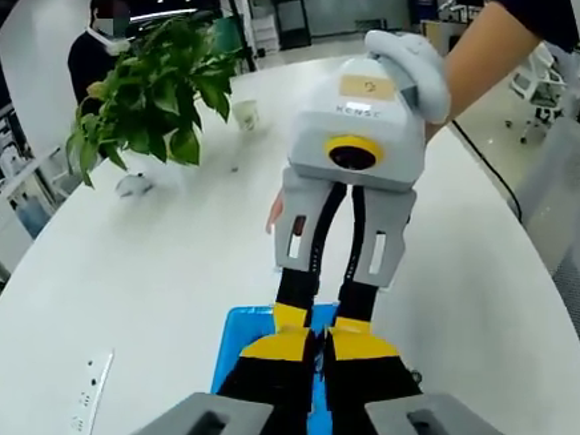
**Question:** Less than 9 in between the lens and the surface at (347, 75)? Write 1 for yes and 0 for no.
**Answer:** 1

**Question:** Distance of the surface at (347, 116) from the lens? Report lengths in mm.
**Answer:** 116 mm, roughly.

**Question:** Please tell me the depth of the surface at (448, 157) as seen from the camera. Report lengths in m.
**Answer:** About 0.455 m.

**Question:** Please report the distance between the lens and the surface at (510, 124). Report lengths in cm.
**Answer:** It's roughly 182.9 cm from the lens.

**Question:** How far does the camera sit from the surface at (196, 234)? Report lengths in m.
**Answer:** Looks like 0.453 m.

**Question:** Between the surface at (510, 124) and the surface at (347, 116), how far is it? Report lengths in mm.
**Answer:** About 2689 mm.

